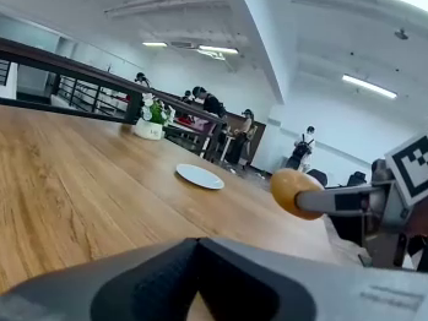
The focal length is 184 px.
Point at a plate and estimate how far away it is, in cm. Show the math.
Pixel: (200, 176)
Opposite edges: (177, 167), (223, 188)
Apparent span = √((223 − 177)² + (188 − 167)²) = 51 px
Real span ≈ 14.9 cm
Depth = focal length × real span ÷ apparent span = 184 × 14.9 ÷ 51 = 53.8 cm
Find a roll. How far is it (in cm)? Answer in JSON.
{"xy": [292, 191], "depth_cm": 22.7}
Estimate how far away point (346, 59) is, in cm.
323.3
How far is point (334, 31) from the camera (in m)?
2.671
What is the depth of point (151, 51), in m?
5.936
